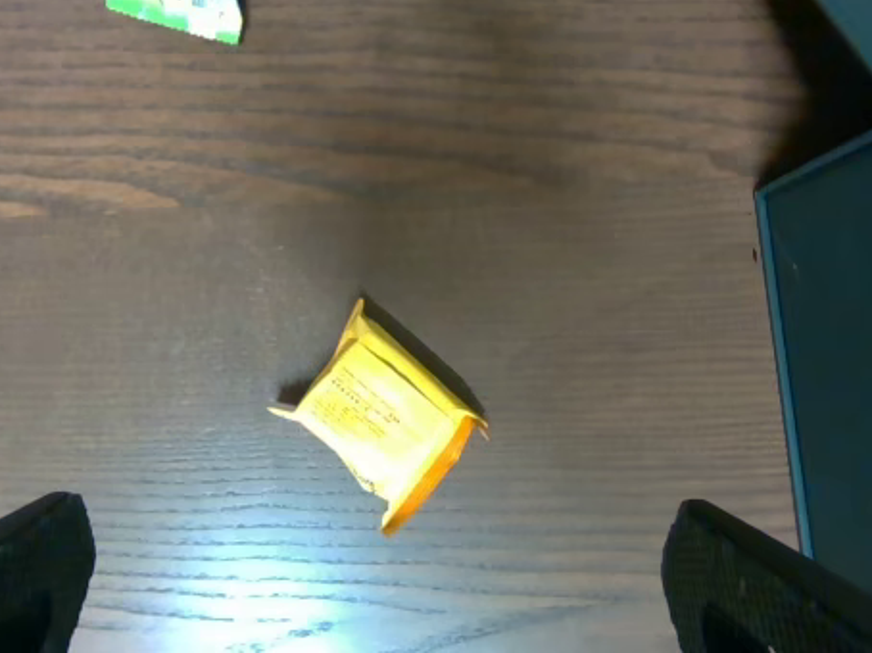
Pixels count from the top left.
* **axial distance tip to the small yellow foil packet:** 13.0 centimetres
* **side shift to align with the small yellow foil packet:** right: 0.3 centimetres
